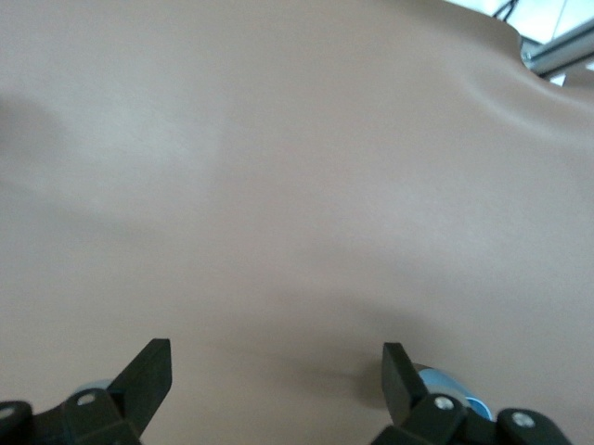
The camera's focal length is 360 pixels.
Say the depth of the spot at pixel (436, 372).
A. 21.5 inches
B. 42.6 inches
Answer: A.
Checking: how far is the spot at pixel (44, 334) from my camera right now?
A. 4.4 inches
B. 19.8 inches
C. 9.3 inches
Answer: B.
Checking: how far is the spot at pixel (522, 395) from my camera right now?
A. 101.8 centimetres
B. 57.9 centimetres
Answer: B.
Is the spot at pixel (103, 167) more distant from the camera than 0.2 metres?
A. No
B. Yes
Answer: B.
